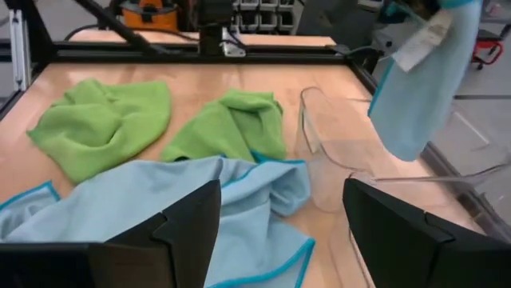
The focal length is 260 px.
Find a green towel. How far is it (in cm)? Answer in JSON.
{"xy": [98, 126], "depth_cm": 37.5}
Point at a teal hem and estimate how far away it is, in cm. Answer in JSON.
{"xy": [46, 185], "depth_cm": 33.3}
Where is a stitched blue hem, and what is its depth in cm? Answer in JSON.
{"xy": [304, 252], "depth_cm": 30.9}
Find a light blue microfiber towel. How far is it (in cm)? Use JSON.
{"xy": [263, 250], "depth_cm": 29.9}
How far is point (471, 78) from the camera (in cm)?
266.6
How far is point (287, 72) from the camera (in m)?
0.63
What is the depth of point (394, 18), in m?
0.29
